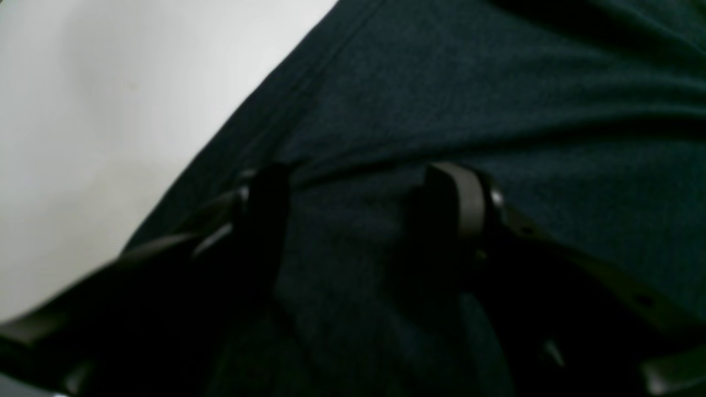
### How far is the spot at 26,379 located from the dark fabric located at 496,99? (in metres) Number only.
0.158

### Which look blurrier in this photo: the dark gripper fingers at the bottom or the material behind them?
The gripper fingers look blurrier.

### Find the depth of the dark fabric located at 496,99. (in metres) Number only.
0.133

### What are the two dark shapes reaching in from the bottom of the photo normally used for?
They look like a gripper's fingers, which are normally used for grasping and holding things.

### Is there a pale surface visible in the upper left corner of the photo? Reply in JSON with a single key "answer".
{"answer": "yes"}

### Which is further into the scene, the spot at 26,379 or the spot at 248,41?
spot at 248,41

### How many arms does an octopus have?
An octopus has eight arms.

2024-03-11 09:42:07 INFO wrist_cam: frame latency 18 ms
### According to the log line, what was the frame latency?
The frame latency was 18 ms.

